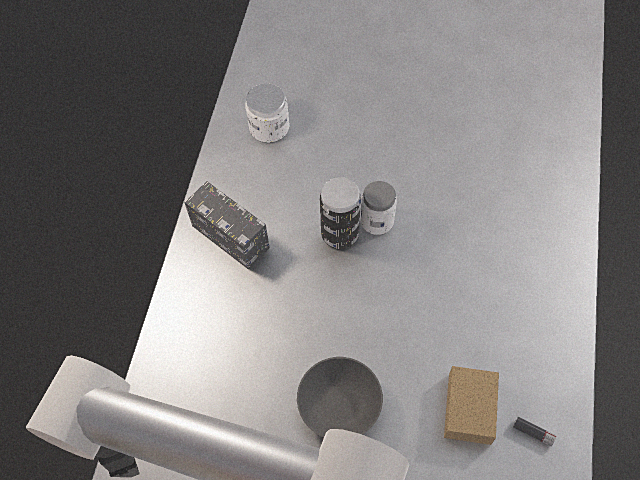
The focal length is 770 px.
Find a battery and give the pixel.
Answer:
[534,431]

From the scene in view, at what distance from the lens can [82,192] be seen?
269.6 centimetres

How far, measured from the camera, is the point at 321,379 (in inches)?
53.71

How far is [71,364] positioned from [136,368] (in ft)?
1.525

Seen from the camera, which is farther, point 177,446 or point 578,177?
point 578,177

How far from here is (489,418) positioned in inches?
50.88

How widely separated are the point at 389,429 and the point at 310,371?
17.0 centimetres

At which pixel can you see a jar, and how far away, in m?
(340, 212), 1.384 m

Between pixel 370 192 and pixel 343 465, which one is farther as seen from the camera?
pixel 370 192

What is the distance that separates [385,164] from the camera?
63.00 inches

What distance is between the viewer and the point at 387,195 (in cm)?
144.2

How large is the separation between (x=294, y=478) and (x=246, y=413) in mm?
612

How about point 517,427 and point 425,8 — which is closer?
point 517,427

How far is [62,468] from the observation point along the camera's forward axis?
2237 millimetres

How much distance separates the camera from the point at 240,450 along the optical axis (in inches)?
31.25

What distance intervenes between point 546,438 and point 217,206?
2.354ft

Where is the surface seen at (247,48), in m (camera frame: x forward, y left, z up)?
(1.762, 0.166, 0.440)

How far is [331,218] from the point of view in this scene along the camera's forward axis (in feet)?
4.607

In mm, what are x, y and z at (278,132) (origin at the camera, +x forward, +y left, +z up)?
(1607, 87, 225)
